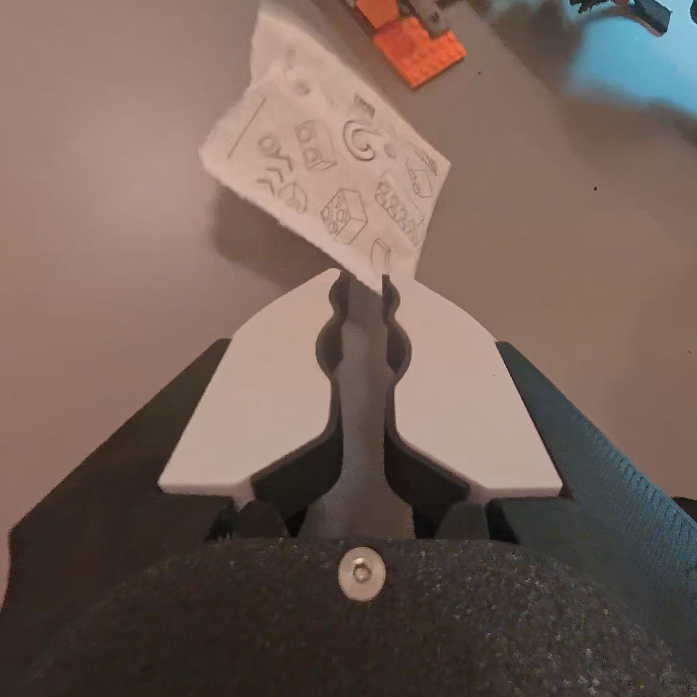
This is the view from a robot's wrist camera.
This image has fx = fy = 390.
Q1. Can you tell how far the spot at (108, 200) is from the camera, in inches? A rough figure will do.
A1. 5 inches

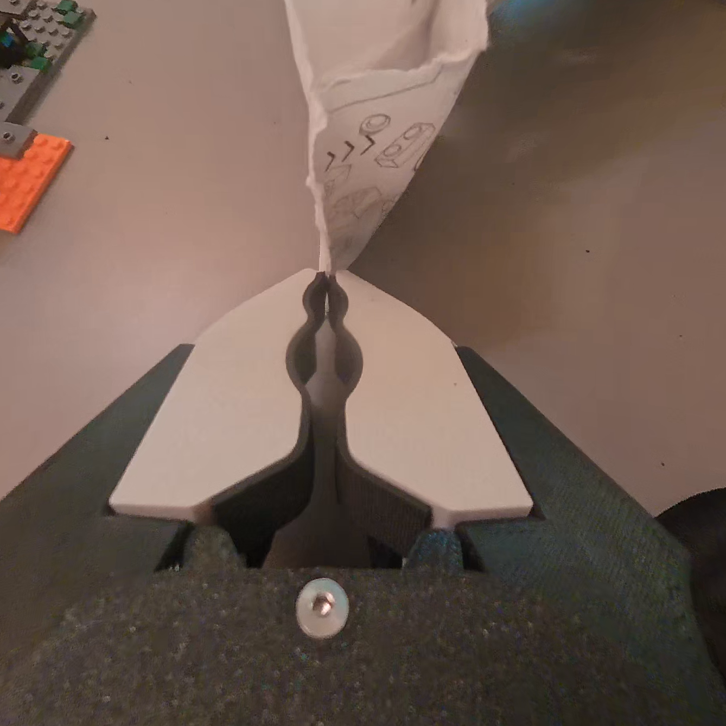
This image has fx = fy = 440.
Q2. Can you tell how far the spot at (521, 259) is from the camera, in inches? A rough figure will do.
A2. 6 inches

